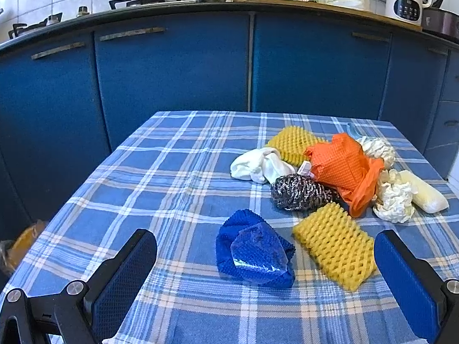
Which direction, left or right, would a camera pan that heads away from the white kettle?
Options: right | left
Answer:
left
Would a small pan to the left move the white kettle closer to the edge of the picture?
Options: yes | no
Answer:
yes
